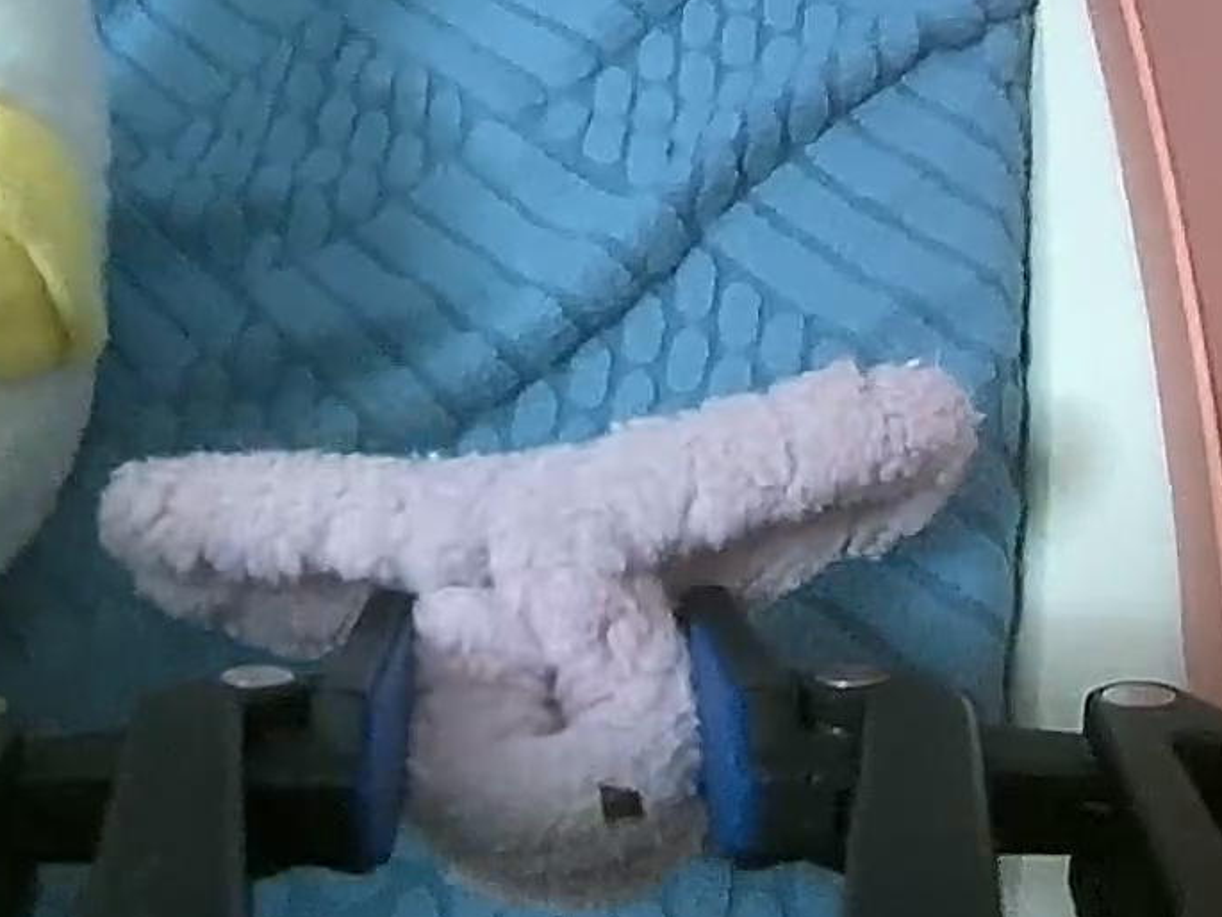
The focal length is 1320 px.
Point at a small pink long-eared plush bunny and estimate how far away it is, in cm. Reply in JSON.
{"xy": [553, 726], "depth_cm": 11.8}
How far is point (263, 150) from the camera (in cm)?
26.6
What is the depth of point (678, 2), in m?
0.268
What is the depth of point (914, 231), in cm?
23.0
